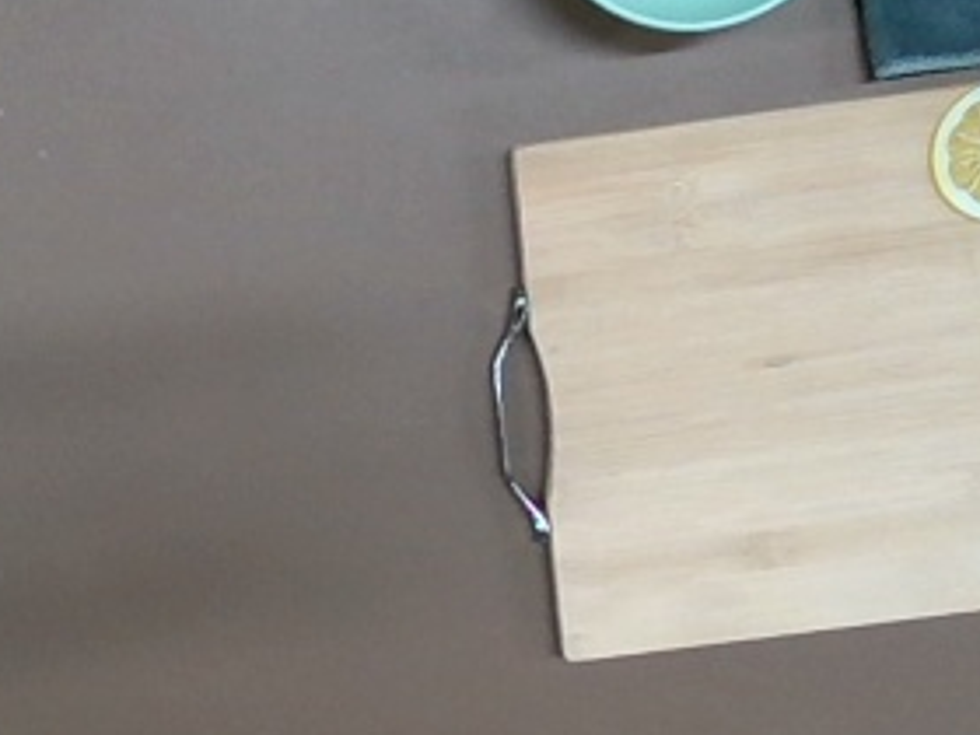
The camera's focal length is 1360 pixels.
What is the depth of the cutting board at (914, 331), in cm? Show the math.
Actual size ~ 23.8 cm
Opposite edges: (885, 96), (949, 614)
Size in the image = sqrt((949 - 885)**2 + (614 - 96)**2) = 522 px
Distance = focal length * actual size / size in the image = 1360 * 23.8 / 522 = 62.0 cm
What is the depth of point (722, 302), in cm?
59.1
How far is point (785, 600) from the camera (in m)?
0.628
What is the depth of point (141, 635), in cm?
63.9
